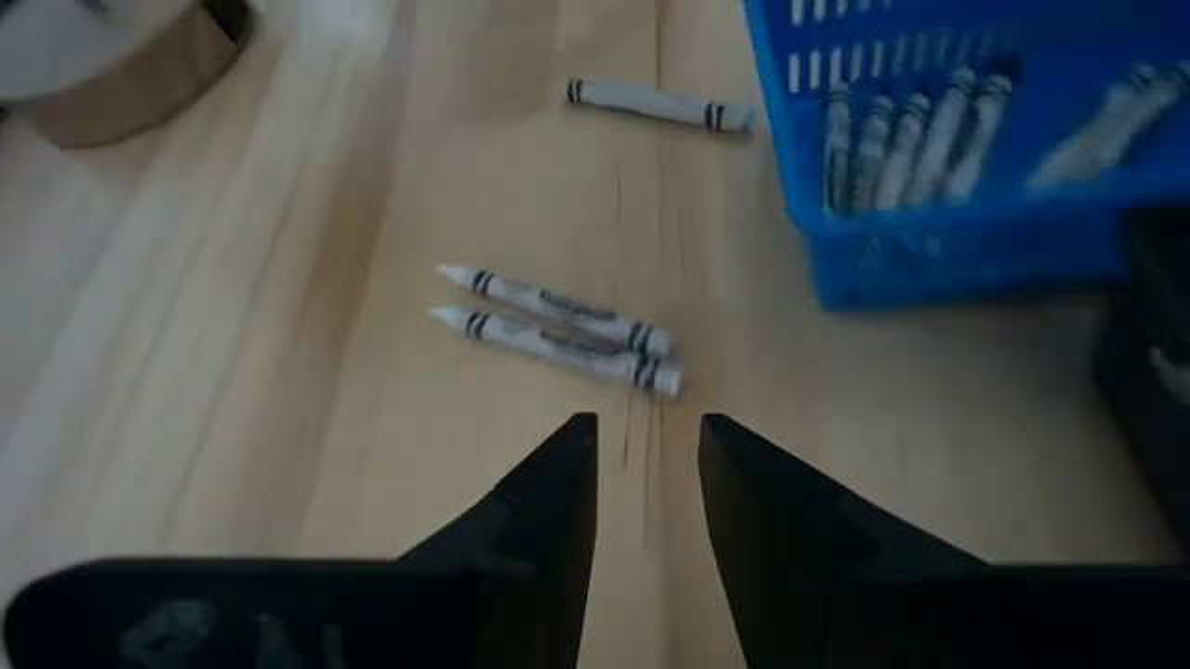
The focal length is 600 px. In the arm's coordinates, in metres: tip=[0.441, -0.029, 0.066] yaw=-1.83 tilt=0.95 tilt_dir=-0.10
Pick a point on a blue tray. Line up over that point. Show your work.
Blue tray: at (967, 222)
Where the gripper would land: (688, 537)
Gap right in the picture ≈ 0.070 m
Gap up in the picture ≈ 0.049 m
Picture right, in the arm's axes = (cos(yaw), sin(yaw)) = (cos(-1.83), sin(-1.83)) = (-0.256, -0.967)
Picture up, in the arm's axes = (-sin(yaw), cos(yaw)) = (0.967, -0.256)
Move = gap right × picture right + gap up × picture up = 0.070 × (-0.256, -0.967) + 0.049 × (0.967, -0.256) = (0.029, -0.080) m
New position = tip + move = (0.441, -0.029) + (0.029, -0.080) = (0.470, -0.109) m
Length of the move = √(0.029² + (-0.080)²) = 0.085 m
Lined up already (within 0.02 m)? 0.085 ≥ 0.02, so no
